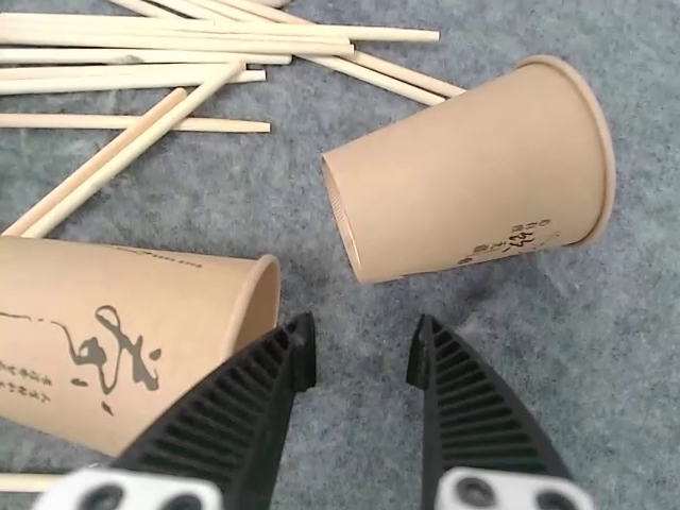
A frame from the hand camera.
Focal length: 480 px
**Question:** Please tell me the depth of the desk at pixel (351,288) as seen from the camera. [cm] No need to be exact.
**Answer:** 20 cm

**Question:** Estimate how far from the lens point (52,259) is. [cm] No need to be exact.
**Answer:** 14 cm

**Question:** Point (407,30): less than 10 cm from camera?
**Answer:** no

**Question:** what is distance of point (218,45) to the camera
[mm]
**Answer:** 215 mm

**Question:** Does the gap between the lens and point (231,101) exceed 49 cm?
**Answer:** no

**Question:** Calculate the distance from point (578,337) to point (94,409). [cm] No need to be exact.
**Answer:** 19 cm

